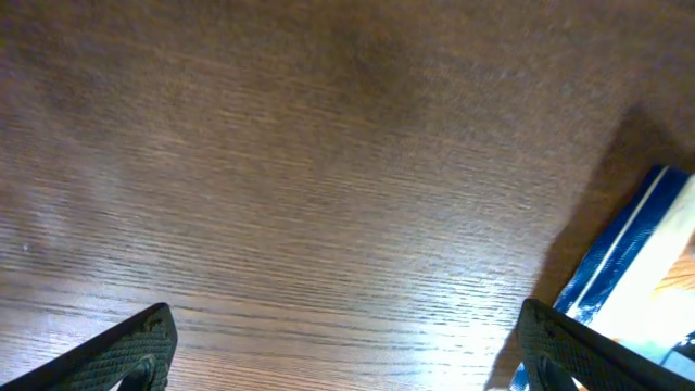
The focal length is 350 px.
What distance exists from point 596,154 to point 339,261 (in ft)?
0.358

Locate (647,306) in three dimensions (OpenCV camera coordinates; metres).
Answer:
(0.134, 0.050, 0.157)

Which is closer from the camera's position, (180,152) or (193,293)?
(180,152)

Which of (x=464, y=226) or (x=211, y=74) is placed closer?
(x=211, y=74)

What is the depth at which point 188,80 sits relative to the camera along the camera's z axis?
4.84 inches

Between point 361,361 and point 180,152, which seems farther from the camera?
point 361,361

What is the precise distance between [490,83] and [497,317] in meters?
0.103

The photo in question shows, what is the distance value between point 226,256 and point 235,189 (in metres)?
0.030

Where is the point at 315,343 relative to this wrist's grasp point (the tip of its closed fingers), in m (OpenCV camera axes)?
(-0.015, 0.034, 0.067)

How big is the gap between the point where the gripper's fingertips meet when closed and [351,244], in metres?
0.052

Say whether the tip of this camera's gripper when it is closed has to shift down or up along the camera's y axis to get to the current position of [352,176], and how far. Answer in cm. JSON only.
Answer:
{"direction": "up", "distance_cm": 4.1}

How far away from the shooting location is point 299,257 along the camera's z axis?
0.147 m

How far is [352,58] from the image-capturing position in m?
0.122

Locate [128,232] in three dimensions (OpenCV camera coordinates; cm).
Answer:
(-8.9, 1.5, 14.2)

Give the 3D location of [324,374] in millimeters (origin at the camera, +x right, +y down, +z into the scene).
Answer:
(-12, 85, 168)

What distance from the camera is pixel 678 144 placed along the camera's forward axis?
13.4cm

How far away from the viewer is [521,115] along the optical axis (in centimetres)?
12.9

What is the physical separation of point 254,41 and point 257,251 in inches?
3.15

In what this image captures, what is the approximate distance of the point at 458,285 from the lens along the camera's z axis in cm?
15.3

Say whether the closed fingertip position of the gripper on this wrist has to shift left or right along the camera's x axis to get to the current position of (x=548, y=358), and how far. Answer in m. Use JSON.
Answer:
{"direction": "right", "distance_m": 0.048}

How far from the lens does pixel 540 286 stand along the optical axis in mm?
154

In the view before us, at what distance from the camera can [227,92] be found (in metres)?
0.125

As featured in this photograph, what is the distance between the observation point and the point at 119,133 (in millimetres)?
128

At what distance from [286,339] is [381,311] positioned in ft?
0.150

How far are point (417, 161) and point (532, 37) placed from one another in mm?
57
